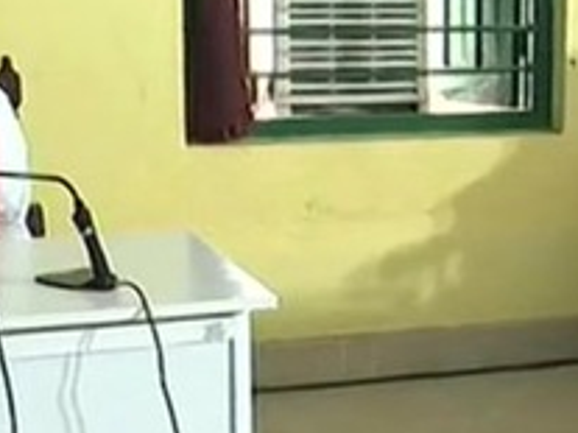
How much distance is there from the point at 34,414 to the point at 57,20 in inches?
77.4

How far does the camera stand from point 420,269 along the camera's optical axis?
4100 mm

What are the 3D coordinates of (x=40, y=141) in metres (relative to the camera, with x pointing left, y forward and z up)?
(0.65, 3.71, 0.20)

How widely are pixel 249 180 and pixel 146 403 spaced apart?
2008 millimetres

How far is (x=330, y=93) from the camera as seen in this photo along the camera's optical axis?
4.04 m

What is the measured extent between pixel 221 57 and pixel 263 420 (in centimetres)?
97

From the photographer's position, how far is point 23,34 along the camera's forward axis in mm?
3654

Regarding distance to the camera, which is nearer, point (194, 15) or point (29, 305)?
point (29, 305)

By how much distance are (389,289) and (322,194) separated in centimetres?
35

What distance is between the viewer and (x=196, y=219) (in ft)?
12.7

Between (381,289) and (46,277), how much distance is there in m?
2.12

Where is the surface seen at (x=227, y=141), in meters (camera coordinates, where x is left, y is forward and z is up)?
(0.17, 3.86, 0.21)

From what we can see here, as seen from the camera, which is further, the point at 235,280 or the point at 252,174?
the point at 252,174

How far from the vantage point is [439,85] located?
13.6 feet

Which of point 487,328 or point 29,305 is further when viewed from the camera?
point 487,328

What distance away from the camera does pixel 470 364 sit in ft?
13.7

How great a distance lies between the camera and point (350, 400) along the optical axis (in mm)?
3900

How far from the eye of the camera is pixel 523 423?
3.67 metres

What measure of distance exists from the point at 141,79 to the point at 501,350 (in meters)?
1.34

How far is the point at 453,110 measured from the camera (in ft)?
13.6

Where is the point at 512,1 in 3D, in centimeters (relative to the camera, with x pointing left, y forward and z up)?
(-66, 416, 64)
